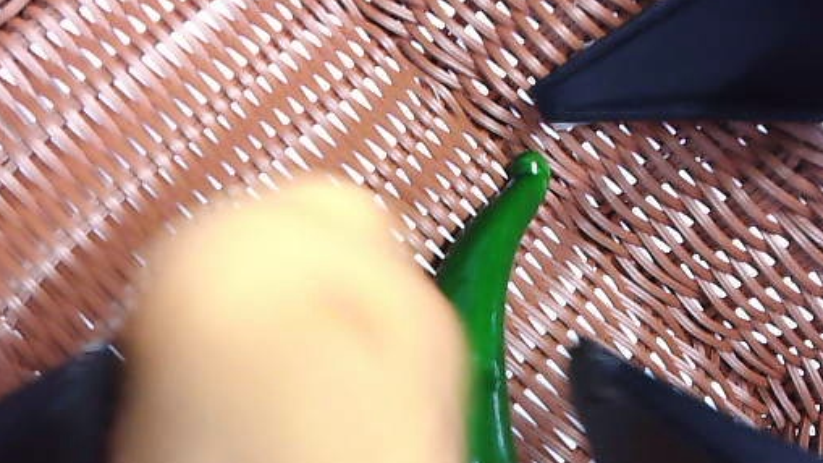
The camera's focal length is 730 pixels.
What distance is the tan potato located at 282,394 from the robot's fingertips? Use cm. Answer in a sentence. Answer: The tan potato located at 282,394 is 2.7 cm away.
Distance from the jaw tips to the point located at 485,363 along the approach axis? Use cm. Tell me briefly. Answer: 1.6 cm along the approach axis.
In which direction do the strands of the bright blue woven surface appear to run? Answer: The woven surface is brown, not blue.
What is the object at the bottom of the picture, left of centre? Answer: A blurred, rounded tan object resembling a potato.
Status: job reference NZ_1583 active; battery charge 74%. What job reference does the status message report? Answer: The reported job reference is NZ_1583.
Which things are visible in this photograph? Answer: A blurred tan rounded object, a glossy green pepper-like object, a brown woven surface and dark gripper parts.
